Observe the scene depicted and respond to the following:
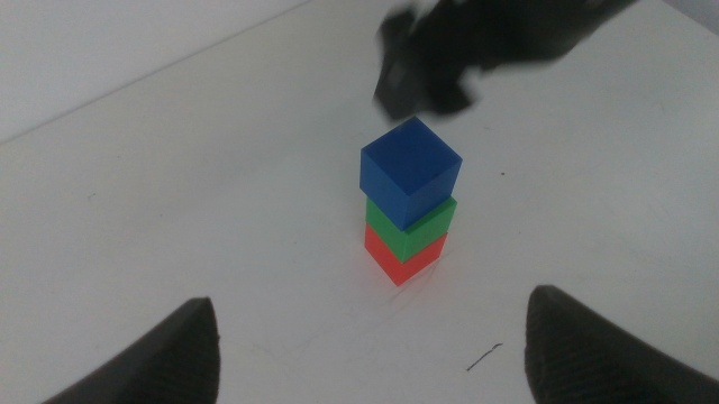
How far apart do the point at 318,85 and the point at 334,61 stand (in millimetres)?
47

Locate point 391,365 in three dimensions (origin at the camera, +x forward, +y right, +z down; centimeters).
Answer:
(42.3, 2.7, 13.5)

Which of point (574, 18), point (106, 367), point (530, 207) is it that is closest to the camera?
point (106, 367)

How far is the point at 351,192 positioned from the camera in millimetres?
528

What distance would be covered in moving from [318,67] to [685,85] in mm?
436

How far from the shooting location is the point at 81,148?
0.562m

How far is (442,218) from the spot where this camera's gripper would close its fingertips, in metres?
0.274

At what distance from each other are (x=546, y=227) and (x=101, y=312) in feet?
1.380

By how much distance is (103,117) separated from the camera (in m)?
0.587

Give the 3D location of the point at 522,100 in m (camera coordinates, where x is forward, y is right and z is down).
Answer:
(0.605, 0.194, -0.121)

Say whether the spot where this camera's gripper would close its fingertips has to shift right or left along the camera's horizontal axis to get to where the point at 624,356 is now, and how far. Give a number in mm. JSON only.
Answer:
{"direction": "right", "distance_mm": 39}

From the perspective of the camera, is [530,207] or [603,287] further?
[530,207]

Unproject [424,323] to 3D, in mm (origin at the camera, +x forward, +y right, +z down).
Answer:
(444, 57, 106)

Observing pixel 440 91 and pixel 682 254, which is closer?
pixel 440 91

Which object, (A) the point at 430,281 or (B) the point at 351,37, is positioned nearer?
(A) the point at 430,281

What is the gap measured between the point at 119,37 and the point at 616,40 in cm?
59.1

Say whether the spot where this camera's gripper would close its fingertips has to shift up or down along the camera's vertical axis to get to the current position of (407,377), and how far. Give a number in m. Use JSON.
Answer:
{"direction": "down", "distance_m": 0.113}

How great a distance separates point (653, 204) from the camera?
508mm

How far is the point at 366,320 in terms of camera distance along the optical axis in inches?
17.51

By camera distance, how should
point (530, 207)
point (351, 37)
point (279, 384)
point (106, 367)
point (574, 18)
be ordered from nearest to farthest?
point (106, 367)
point (574, 18)
point (279, 384)
point (530, 207)
point (351, 37)

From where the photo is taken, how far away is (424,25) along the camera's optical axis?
23.1 centimetres

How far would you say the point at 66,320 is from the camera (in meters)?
0.448

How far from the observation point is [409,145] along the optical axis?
0.353 m

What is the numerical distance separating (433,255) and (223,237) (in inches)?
7.98

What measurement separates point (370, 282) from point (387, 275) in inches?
0.67

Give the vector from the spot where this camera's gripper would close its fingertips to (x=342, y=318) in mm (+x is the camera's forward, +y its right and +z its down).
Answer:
(326, -19, 71)

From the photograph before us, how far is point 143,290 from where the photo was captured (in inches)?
18.24
